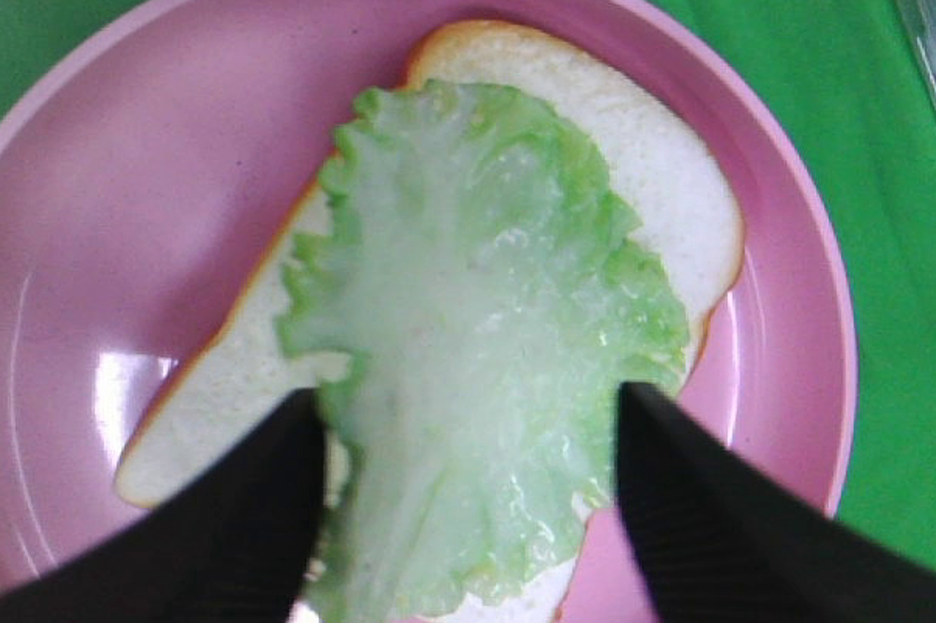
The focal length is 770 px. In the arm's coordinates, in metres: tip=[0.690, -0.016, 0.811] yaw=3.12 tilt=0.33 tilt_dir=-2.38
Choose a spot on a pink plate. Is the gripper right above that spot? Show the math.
Pink plate: at (134, 185)
Going straight down, the gripper lands at: (433, 386)
Error right in the image ≈ -0.058 m
Error up in the image ≈ 0.035 m
Image right, in the arm's axes = (cos(yaw), sin(yaw)) = (cos(3.12), sin(3.12)) = (-1.000, 0.022)
Image up, in the arm's axes = (-sin(yaw), cos(yaw)) = (-0.022, -1.000)
Move = error right · image right + error up · image up = -0.058 · (-1.000, 0.022) + 0.035 · (-0.022, -1.000) = (0.057, -0.036) m
New position = tip + move = (0.690, -0.016) + (0.057, -0.036) = (0.747, -0.052) m
Distance to move = √(0.057² + (-0.036)²) = 0.067 m
Lined up (within 0.02 m)? 0.067 ≥ 0.02, so no
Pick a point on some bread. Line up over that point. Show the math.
Bread: at (663, 170)
Going straight down, the gripper lands at: (433, 386)
Error right in the image ≈ 0.059 m
Error up in the image ≈ 0.040 m
Image right, in the arm's axes = (cos(yaw), sin(yaw)) = (cos(3.12), sin(3.12)) = (-1.000, 0.022)
Image up, in the arm's axes = (-sin(yaw), cos(yaw)) = (-0.022, -1.000)
Move = error right · image right + error up · image up = 0.059 · (-1.000, 0.022) + 0.040 · (-0.022, -1.000) = (-0.060, -0.039) m
New position = tip + move = (0.690, -0.016) + (-0.060, -0.039) = (0.630, -0.055) m
Distance to move = √((-0.060)² + (-0.039)²) = 0.072 m
Lined up before moving (within 0.02 m)? 0.072 ≥ 0.02, so no
